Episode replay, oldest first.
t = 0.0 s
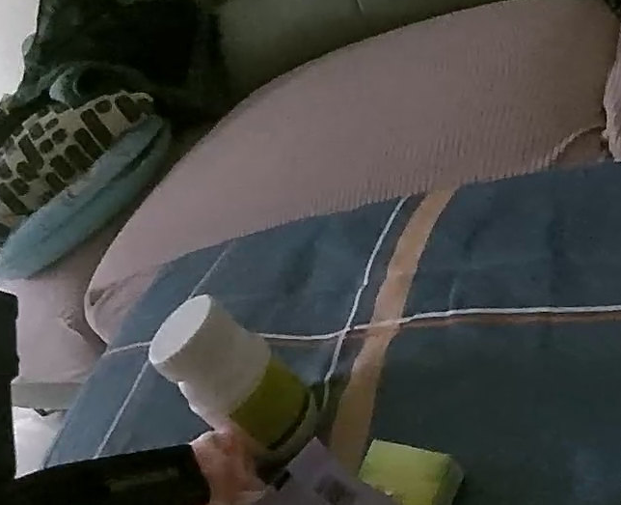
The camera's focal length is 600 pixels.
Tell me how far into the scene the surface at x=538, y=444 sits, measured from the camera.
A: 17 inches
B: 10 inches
B
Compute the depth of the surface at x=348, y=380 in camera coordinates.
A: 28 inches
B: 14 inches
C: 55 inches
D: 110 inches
B
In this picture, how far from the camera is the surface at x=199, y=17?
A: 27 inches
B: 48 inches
B
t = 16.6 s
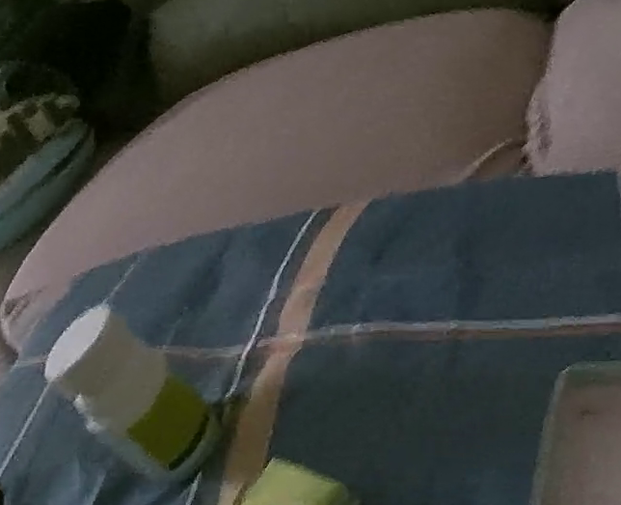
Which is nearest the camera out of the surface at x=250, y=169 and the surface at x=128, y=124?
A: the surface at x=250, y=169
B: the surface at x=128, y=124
A
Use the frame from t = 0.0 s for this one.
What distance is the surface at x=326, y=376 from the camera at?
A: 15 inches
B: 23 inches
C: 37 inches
A
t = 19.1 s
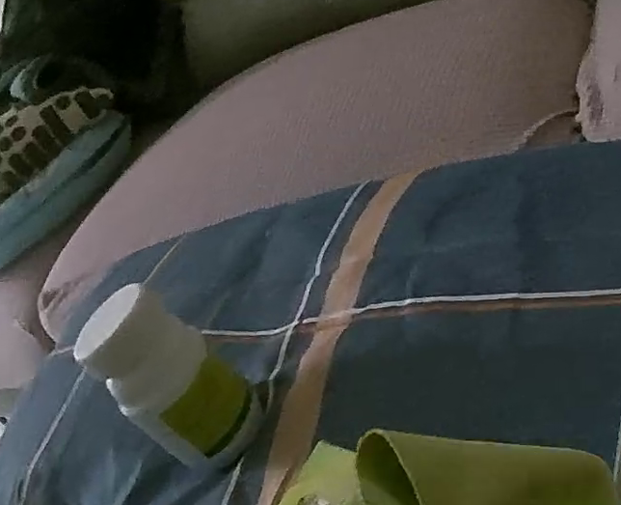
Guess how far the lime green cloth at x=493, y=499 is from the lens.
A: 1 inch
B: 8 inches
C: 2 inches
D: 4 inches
D
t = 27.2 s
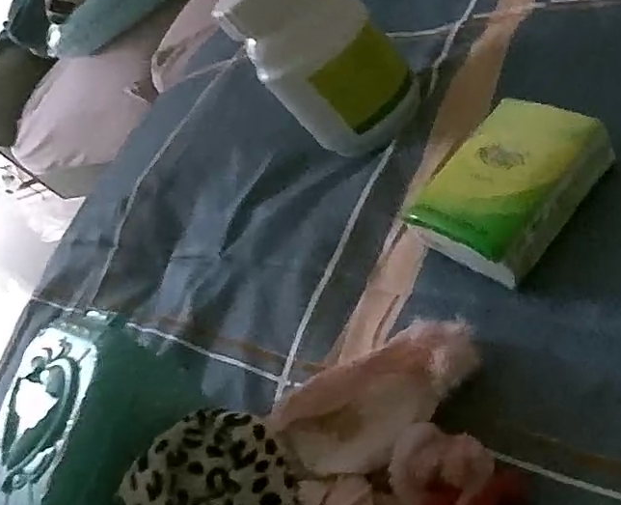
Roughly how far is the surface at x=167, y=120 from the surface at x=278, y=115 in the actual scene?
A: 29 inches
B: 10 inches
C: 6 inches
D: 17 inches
C
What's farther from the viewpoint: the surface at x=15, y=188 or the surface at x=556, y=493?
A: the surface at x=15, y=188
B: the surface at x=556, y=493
A
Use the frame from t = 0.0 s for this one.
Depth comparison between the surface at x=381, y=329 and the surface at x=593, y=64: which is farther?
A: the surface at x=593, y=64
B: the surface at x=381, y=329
A
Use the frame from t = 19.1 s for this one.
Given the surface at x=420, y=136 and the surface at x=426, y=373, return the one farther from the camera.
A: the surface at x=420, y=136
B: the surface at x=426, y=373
A
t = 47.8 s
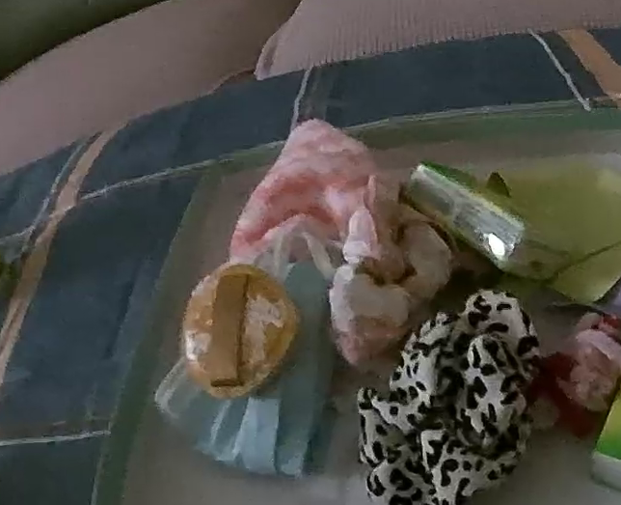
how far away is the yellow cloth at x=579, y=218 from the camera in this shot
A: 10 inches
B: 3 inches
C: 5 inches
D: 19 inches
A
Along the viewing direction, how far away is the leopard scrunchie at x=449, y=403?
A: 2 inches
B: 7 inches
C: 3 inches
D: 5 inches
B
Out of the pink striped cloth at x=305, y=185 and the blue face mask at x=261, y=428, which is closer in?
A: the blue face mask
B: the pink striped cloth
A
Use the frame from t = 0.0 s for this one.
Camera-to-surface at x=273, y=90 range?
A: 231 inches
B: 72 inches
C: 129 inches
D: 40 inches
D
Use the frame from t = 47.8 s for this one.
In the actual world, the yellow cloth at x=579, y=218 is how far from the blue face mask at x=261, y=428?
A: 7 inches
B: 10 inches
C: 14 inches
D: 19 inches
A
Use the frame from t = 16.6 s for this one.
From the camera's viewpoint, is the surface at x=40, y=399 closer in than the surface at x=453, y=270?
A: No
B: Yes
A
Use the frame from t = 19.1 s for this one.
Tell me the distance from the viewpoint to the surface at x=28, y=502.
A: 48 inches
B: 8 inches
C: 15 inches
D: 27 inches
C
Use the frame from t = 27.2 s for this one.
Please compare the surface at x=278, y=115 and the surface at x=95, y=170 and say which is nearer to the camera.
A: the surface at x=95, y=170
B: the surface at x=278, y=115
B
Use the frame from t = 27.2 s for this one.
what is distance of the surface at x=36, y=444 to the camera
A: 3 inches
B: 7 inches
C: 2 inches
B
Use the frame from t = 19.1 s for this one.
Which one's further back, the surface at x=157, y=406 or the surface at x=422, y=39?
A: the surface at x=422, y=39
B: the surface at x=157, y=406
A
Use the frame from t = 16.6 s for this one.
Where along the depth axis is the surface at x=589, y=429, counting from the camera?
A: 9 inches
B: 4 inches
A
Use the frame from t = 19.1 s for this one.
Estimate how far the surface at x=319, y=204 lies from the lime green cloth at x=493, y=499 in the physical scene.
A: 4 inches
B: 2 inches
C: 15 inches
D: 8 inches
C
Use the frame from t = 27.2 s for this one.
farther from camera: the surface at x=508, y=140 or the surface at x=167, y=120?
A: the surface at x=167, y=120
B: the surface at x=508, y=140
A
